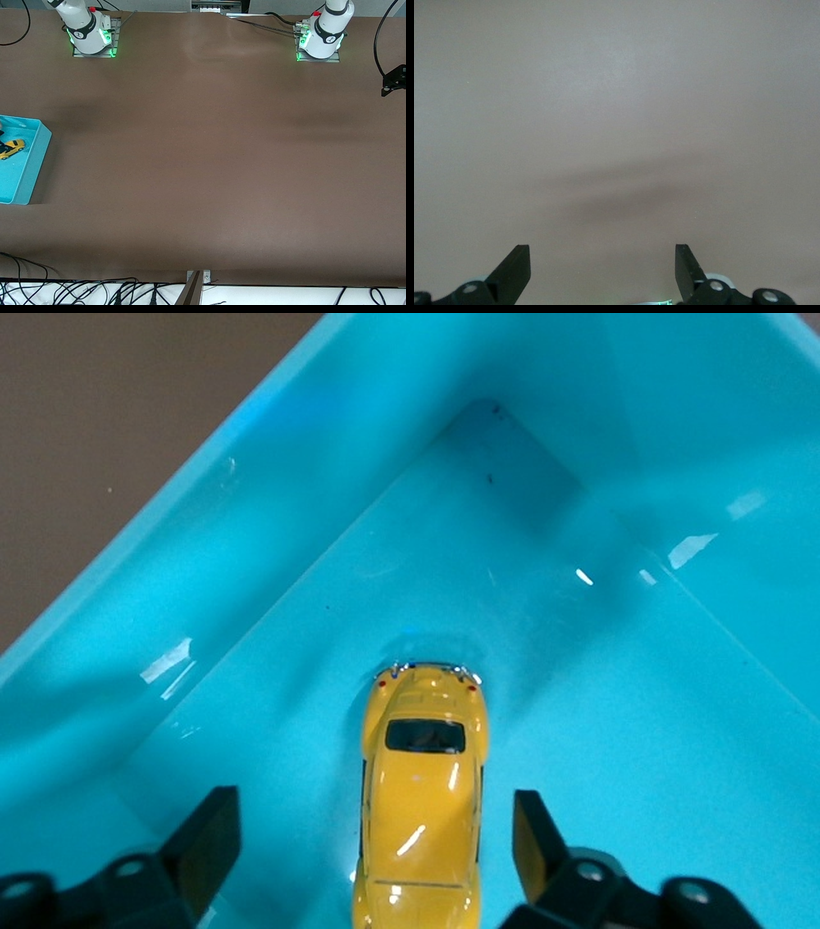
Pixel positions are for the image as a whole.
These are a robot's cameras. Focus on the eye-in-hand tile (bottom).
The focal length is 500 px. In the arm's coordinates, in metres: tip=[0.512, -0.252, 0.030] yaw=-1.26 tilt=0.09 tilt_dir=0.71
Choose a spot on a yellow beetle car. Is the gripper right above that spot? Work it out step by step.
Yellow beetle car: pixel (420, 807)
Spot straight below the gripper: (381, 800)
Gap right in the picture ≈ 0.013 m
Gap up in the picture ≈ -0.002 m
Picture right, in the arm's axes = (cos(yaw), sin(yaw)) = (cos(-1.26), sin(-1.26)) = (0.306, -0.952)
Picture up, in the arm's axes = (-sin(yaw), cos(yaw)) = (0.952, 0.306)
Move = gap right × picture right + gap up × picture up = 0.013 × (0.306, -0.952) + (-0.002) × (0.952, 0.306) = (0.002, -0.013) m
New position = tip + move = (0.512, -0.252) + (0.002, -0.013) = (0.514, -0.265) m
Length of the move = √(0.002² + (-0.013)²) = 0.013 m
Lined up (within 0.02 m)? 0.013 < 0.02, so yes
